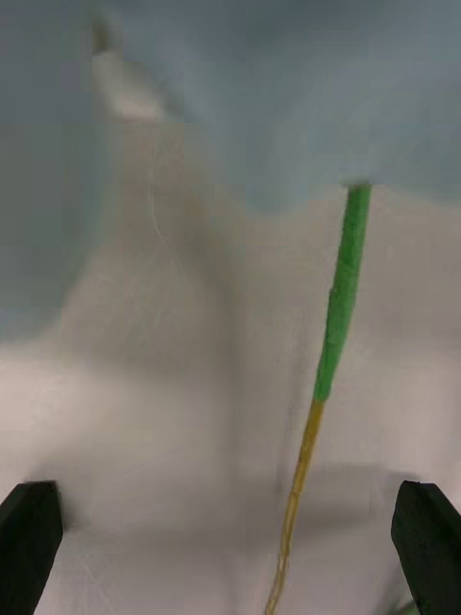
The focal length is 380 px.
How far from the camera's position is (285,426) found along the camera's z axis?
10.0cm

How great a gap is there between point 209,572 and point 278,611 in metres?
0.029

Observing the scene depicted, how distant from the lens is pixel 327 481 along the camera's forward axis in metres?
0.106

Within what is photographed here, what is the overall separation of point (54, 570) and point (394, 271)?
125 millimetres

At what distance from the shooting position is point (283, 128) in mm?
79

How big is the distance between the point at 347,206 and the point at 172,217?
3.9 cm

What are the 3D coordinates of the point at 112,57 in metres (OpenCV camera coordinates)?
(-0.023, -0.049, 0.073)

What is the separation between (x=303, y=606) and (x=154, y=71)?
0.156 metres

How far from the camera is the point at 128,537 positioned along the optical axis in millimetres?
107

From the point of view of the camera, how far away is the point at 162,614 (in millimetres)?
116

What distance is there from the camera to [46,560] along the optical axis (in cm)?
9.3

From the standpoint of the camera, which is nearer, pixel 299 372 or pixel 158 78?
pixel 158 78

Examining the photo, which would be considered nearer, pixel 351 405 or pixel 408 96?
pixel 408 96

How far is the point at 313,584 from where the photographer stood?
0.118 metres

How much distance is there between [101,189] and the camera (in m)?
0.080

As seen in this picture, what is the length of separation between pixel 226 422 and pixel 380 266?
0.180 ft

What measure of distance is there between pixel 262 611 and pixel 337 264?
113 millimetres

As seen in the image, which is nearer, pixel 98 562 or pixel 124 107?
pixel 124 107

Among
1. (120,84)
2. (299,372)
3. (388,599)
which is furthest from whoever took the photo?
(388,599)

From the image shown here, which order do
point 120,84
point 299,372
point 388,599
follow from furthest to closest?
point 388,599 → point 299,372 → point 120,84

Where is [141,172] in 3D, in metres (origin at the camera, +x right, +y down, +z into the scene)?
(-0.018, -0.029, 0.079)

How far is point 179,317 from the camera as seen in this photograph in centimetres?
8.9

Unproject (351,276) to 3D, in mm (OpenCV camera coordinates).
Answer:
(29, -8, 90)
